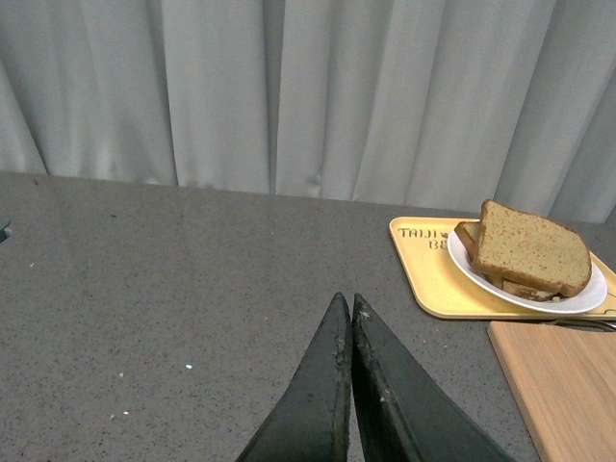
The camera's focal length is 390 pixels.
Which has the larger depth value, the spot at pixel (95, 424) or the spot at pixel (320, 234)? It's the spot at pixel (320, 234).
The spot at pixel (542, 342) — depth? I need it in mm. It's 434 millimetres away.
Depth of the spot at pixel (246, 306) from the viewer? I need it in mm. Depth: 471 millimetres.
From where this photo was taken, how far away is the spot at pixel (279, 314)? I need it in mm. The camera is 463 millimetres from the spot at pixel (279, 314).
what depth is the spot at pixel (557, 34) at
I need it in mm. That's 565 millimetres.
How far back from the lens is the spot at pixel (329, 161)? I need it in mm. Approximately 683 millimetres.
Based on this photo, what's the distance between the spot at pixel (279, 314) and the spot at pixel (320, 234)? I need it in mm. roughly 198 millimetres
